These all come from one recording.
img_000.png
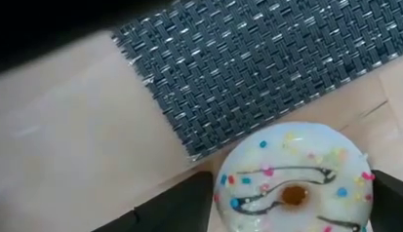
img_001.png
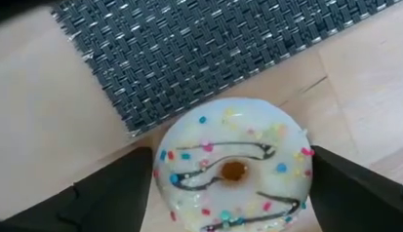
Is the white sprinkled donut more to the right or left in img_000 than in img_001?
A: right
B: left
A: right
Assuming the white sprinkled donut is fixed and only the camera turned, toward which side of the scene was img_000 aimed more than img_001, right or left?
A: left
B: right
A: left
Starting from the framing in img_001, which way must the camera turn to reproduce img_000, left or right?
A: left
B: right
A: left
